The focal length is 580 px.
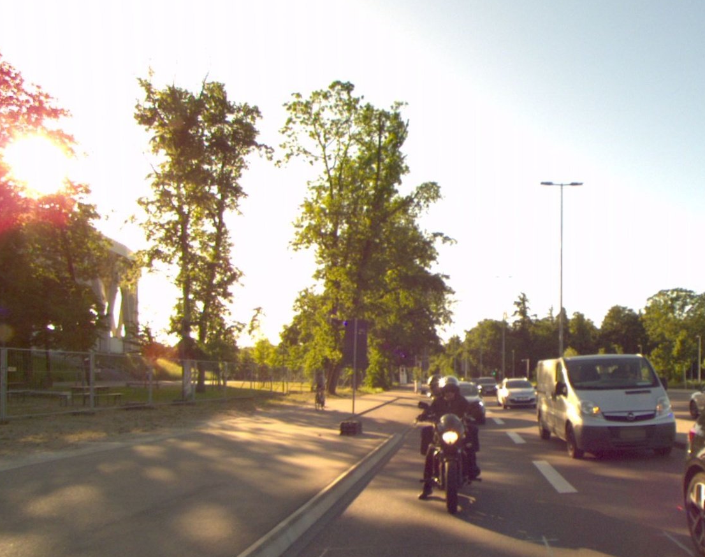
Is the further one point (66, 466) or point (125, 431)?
point (125, 431)

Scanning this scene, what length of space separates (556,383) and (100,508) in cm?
831

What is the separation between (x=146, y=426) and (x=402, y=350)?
63286 millimetres

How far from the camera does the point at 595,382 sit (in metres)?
11.4

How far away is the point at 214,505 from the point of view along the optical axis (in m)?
7.17

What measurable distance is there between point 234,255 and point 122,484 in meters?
30.5

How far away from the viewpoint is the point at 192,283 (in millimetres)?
36004

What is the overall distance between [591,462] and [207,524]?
7.01 meters

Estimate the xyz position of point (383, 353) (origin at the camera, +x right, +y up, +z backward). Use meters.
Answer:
(3.64, -7.92, -61.85)

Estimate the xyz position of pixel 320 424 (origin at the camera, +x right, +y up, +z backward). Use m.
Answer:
(-0.91, -4.77, -18.98)

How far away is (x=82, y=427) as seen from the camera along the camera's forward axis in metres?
17.0

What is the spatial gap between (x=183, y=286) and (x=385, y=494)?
34.8m

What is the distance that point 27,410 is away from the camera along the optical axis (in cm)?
2328

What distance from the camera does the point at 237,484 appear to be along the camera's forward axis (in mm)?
8454

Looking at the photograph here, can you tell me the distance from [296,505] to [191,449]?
6.20 m

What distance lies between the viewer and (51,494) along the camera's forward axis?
8.08 metres

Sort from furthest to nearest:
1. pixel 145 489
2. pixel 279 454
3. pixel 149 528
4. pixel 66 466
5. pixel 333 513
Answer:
pixel 279 454
pixel 66 466
pixel 145 489
pixel 333 513
pixel 149 528

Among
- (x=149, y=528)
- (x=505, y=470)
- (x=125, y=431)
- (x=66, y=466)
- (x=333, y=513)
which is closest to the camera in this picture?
(x=149, y=528)

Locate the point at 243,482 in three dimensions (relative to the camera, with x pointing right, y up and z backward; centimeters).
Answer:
(-157, -302, -870)

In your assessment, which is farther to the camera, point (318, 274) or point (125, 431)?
point (318, 274)

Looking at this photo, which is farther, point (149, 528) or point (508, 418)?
point (508, 418)

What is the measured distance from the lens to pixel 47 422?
59.9 feet

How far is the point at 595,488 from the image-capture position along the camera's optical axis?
7.48m
